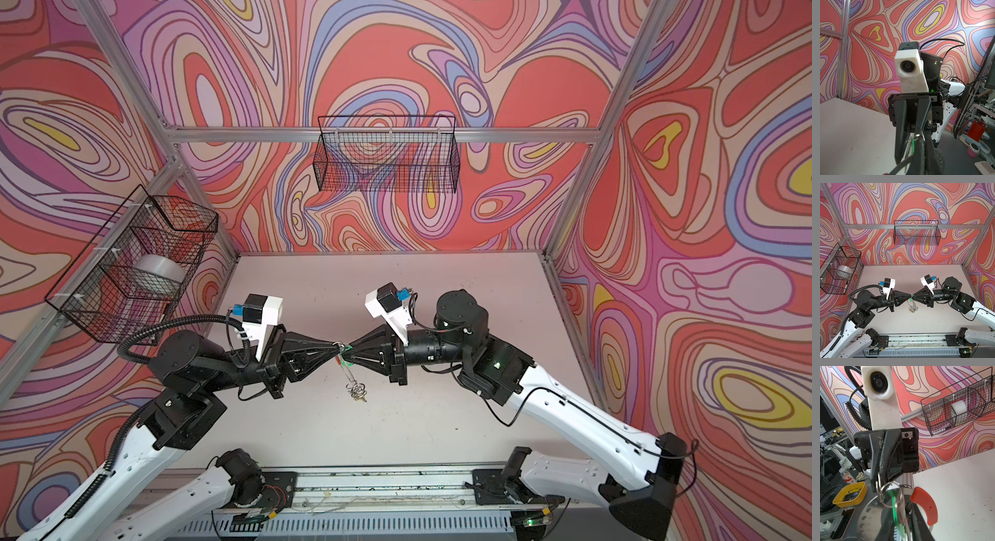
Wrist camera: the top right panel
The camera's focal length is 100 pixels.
> In this picture, how far from the camera is the surface at <860, 161>? Round it. Reply in plain English.
Close to 0.49 m.
> What's the depth to the surface at <964, 94>? Round it. Reply in plain English.
Maybe 0.44 m.
> how much further is the surface at <892, 91> than the surface at <915, 18> from the cam
Round it. Reply in plain English.
By about 0.18 m.
> How far apart are the surface at <964, 94> and the surface at <860, 161> in real space, point to point? Round it. Reply in plain English.
Estimated: 0.56 m.
> What's the depth to the surface at <948, 82>? Round it. Reply in plain English.
Roughly 0.39 m from the viewpoint.
> The surface at <877, 40> is less than 0.33 m from camera, true? True or false?
False
> What's the 3D distance the surface at <892, 91> to the surface at <960, 143>? Round it. Reply in plain English.
The distance is about 0.66 m.
> Need depth of the surface at <960, 143> from the camera. Round it. Reply in plain English.
The depth is 0.70 m.
